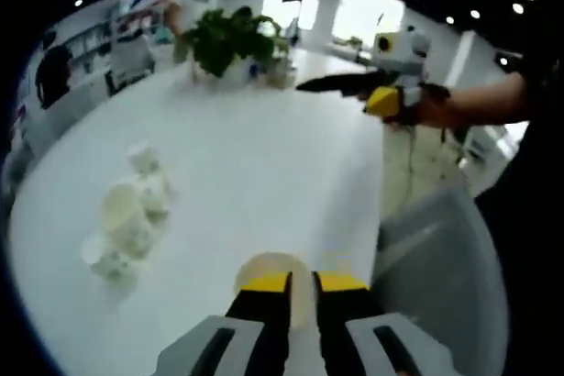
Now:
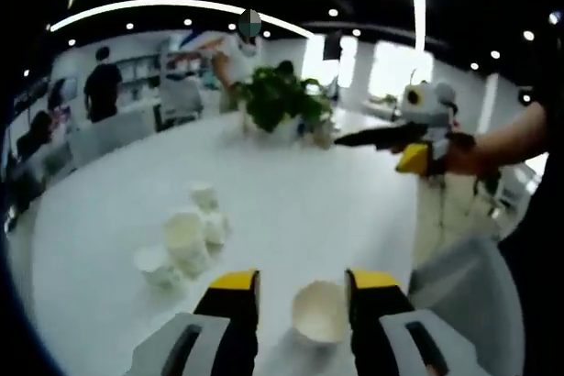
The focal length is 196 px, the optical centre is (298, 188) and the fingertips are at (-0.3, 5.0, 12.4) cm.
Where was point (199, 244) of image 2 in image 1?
[138, 218]
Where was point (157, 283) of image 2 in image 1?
[105, 275]
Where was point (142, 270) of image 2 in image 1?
[89, 262]
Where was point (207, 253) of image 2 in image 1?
[150, 225]
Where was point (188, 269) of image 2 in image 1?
[134, 248]
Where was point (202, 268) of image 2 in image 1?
[146, 243]
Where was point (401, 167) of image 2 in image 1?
[367, 110]
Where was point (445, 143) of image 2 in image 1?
[417, 91]
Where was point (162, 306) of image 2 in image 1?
[114, 298]
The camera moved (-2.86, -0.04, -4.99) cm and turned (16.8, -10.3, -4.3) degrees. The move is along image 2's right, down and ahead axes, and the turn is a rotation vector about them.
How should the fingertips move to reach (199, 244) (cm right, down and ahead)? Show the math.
In image 1: (138, 218)
Lens distortion: too large to triangulate
Depth by eye ~ 25.2 cm
Right of the camera ~ -14.4 cm
Down from the camera ~ 8.3 cm
From the fingertips = (right, down, depth) - fingertips = (-14.4, 8.3, 25.2) - (-0.3, 5.0, 12.4) = (-14.1, 3.3, 12.8) cm
Between the fingers? no
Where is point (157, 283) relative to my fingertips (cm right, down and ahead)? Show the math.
In image 1: (105, 275)
Lens distortion: noticeable, but triangulation still works here
Corrected for the turn = (105, 275) rotated by (-16.8, 10.3, 4.3) degrees = (133, 319)
Shift in y = 319 - 283 = 36 px
Pixels from centre = 319 - 188 = 131 px
Depth = (focal length * move down - pixels from centre * move ahead) / shift = (196 * (-0.04) - 131 * (-4.99)) / 36 = (-7.84 - (-653.69)) / 36 = 645.85 / 36 = 17.9 cm
Right of the camera ~ -18.1 cm
Down from the camera ~ 12.3 cm
From the fingertips = (right, down, depth) - fingertips = (-18.1, 12.3, 17.9) - (-0.3, 5.0, 12.4) = (-17.8, 7.3, 5.5) cm
Between the fingers? no
